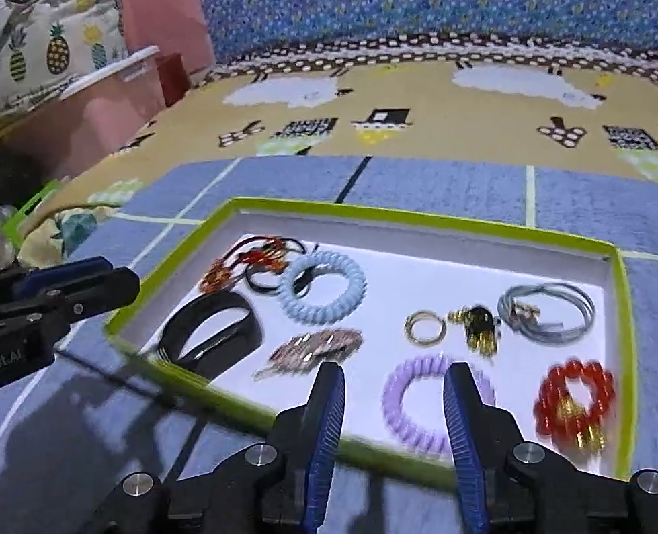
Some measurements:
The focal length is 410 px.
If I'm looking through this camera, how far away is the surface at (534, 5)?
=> 97.7 cm
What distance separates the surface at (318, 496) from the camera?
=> 7.8 cm
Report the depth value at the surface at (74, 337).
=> 27.6 cm
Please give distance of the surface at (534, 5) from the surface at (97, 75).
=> 127.0 cm
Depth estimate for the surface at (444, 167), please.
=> 35.6 cm
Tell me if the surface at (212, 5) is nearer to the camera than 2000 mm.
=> yes
